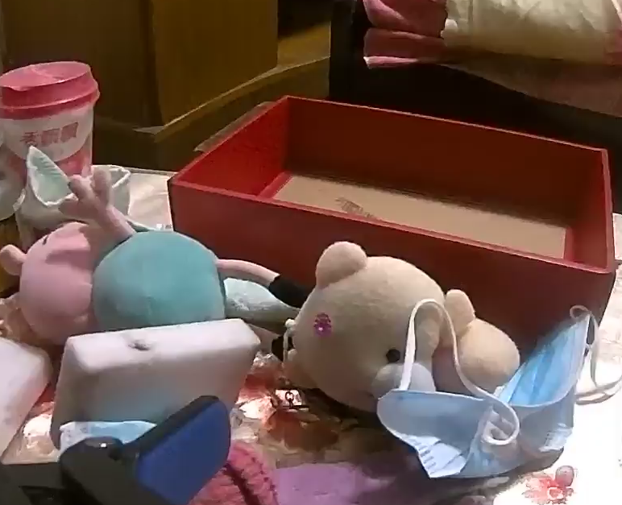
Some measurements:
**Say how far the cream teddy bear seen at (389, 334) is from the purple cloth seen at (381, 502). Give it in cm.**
About 7.4 cm

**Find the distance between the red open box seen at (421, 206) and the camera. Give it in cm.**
About 49.4 cm

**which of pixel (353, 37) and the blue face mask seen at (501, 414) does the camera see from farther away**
Pixel (353, 37)

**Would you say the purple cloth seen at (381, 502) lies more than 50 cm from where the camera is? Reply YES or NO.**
NO

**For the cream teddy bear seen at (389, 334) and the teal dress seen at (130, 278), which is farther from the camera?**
The teal dress

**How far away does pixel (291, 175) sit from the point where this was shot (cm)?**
About 54.2 cm

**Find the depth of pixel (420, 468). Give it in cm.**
About 26.6 cm

